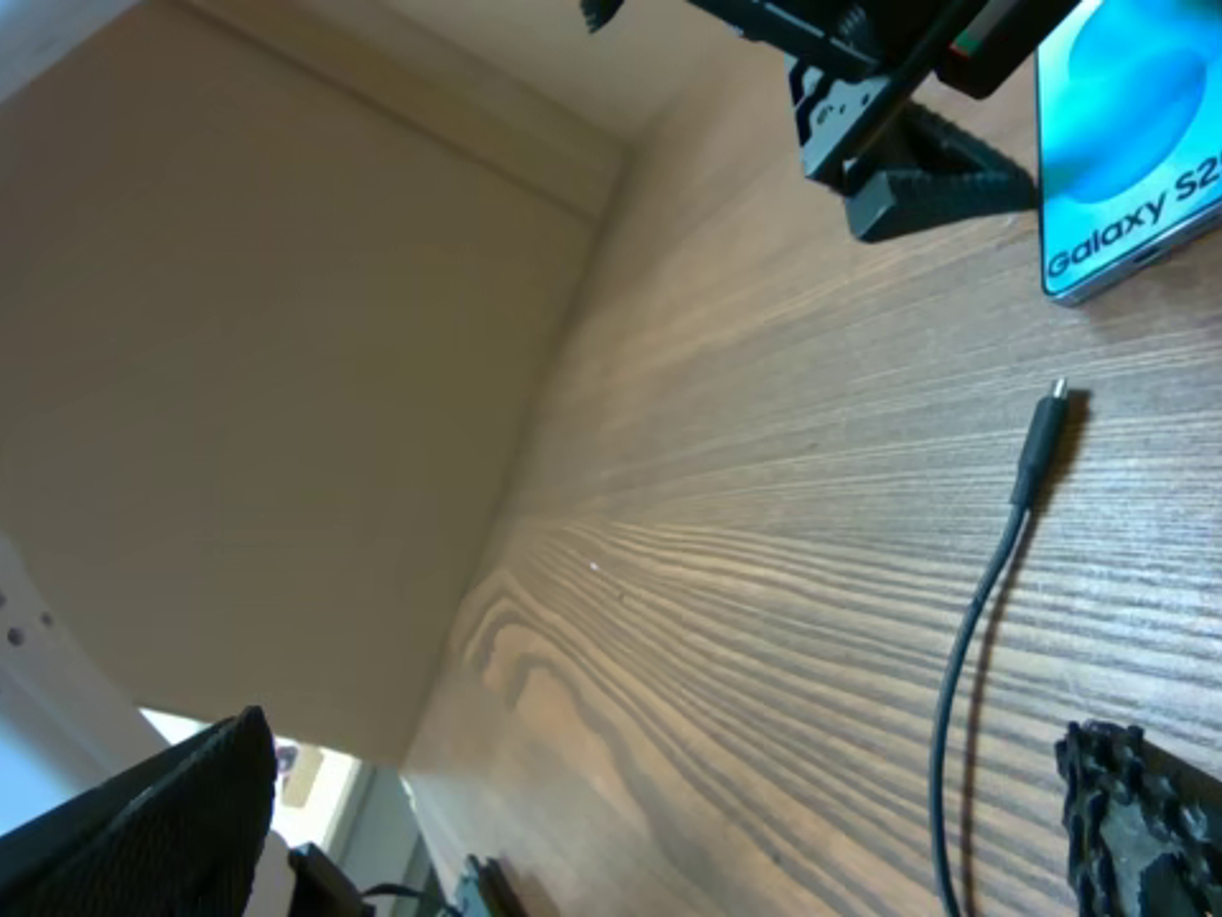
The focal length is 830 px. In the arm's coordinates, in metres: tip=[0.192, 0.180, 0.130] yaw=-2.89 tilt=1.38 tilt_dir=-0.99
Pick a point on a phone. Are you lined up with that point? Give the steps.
Phone: pixel (1154, 169)
Where the gripper would land, going straight down: right of the picture
Offset right in the picture ≈ 0.053 m (measured parallel to the ground, though from here the point appears left of the landing spot)
Offset up in the picture ≈ 0.190 m
Picture right, in the arm's axes = (cos(yaw), sin(yaw)) = (cos(-2.89), sin(-2.89)) = (-0.969, -0.249)
Picture up, in the arm's axes = (-sin(yaw), cos(yaw)) = (0.249, -0.969)
Move = offset right × picture right + offset up × picture up = 0.053 × (-0.969, -0.249) + 0.190 × (0.249, -0.969) = (-0.004, -0.197) m
Goal = tip + move = (0.192, 0.180) + (-0.004, -0.197) = (0.188, -0.017) m
Length of the move = √((-0.004)² + (-0.197)²) = 0.197 m
Lined up (within 0.02 m)? 0.197 ≥ 0.02, so no
